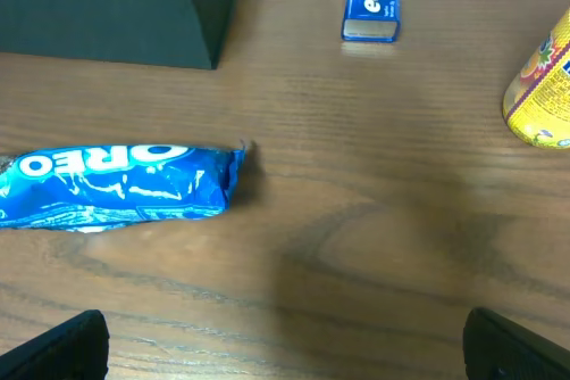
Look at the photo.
Q1. Tell me whether the small blue packet at pixel (x=370, y=24) or the blue snack packet at pixel (x=100, y=188) is closer to the end effector's fingertips.
A1. The blue snack packet

